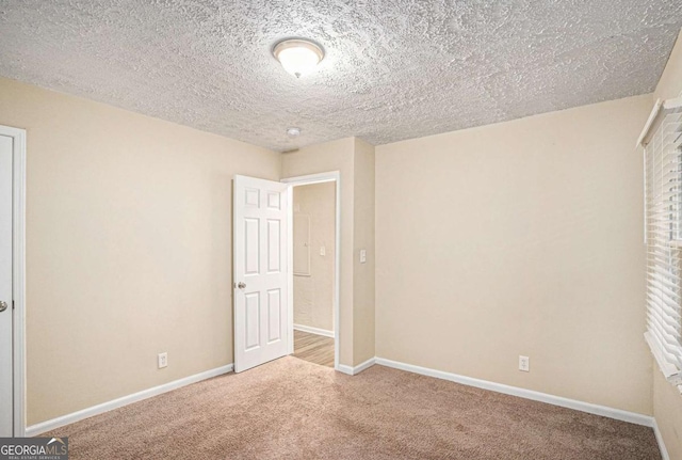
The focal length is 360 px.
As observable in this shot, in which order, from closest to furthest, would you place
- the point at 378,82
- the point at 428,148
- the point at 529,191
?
the point at 378,82, the point at 529,191, the point at 428,148

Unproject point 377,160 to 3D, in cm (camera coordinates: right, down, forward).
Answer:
(42, -79, 407)

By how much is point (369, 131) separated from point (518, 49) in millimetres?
1712

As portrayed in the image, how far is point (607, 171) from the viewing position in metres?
2.78

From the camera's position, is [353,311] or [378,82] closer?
[378,82]

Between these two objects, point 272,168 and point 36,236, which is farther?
point 272,168

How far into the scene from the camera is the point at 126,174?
2992mm

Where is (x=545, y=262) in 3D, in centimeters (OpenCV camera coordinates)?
(173, 27, 303)

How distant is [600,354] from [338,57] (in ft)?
9.60

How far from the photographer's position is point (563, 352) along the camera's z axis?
2.94 metres

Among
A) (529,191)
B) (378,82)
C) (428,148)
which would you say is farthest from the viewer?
(428,148)

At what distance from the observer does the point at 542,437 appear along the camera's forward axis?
2496mm

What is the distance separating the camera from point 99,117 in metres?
2.83

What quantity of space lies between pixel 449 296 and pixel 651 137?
2.01 m

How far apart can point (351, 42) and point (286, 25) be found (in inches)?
14.2

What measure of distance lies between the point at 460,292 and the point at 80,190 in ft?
11.0

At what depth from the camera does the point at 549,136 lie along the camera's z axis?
302cm

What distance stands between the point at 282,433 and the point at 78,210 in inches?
88.6

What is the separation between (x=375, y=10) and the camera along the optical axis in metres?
1.66

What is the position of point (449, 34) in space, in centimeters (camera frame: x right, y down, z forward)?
(56, -101, 186)

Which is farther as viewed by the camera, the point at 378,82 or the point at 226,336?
the point at 226,336

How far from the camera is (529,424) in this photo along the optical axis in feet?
8.76

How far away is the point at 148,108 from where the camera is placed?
2920 millimetres
